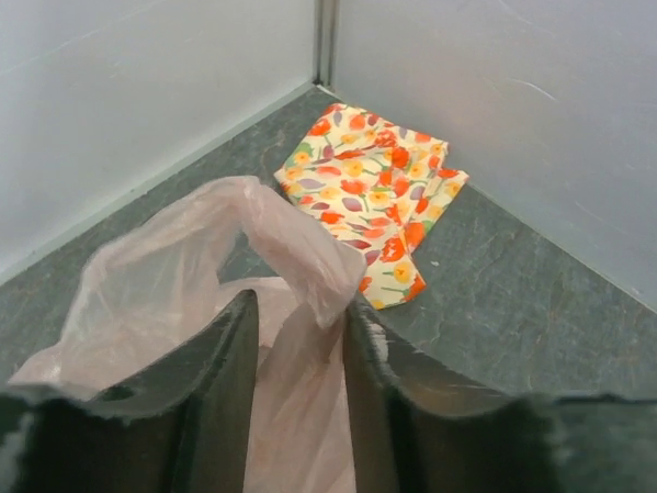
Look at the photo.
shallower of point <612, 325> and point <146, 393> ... point <146, 393>
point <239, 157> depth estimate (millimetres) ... 737
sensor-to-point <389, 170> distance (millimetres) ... 688
